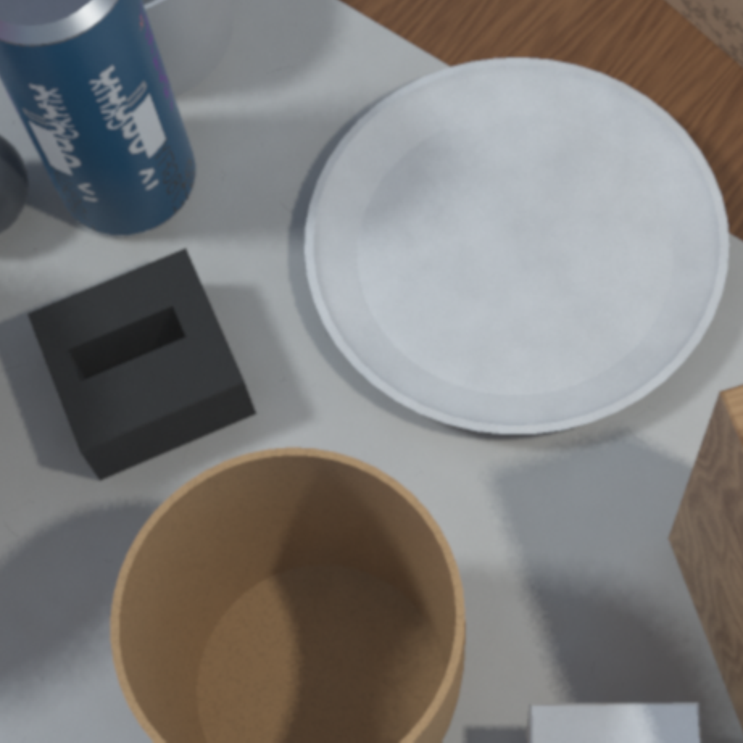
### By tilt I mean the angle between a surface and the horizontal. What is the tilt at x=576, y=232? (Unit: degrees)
0°

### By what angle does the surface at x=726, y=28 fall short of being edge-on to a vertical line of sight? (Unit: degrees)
0°

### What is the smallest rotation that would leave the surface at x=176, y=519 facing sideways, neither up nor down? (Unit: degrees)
0°

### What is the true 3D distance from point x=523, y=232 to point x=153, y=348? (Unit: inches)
5.6 inches

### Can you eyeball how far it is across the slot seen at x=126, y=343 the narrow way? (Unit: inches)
0.5 inches

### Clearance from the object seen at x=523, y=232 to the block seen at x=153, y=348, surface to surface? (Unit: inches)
1.4 inches

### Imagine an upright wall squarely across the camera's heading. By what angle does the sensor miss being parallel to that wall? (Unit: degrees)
67°

